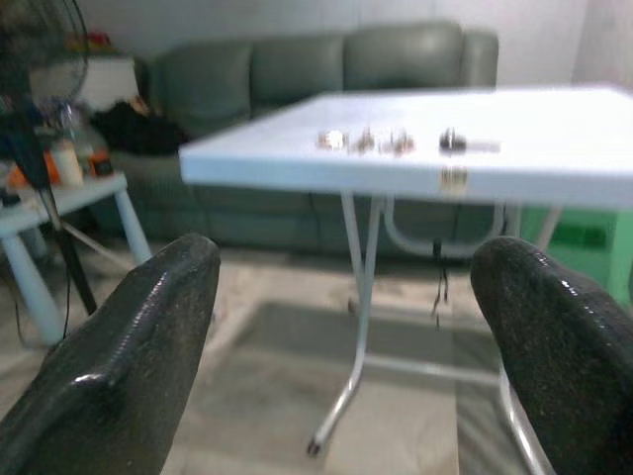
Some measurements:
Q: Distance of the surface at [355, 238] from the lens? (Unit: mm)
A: 906
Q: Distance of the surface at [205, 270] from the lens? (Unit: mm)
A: 87
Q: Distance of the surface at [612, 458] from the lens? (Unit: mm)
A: 63
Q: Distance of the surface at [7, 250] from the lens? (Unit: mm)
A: 1169
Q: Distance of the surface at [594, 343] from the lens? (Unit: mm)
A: 62
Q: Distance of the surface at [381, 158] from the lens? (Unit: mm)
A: 501
